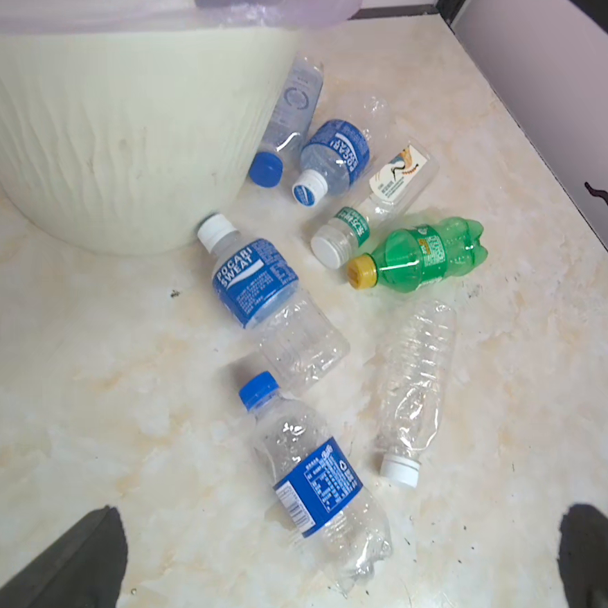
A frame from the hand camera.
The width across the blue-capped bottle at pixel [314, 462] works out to 6cm.
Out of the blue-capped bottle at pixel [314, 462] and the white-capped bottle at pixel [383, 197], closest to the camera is the blue-capped bottle.
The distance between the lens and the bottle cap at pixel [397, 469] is 39cm.
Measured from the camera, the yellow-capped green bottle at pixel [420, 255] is 46cm away.
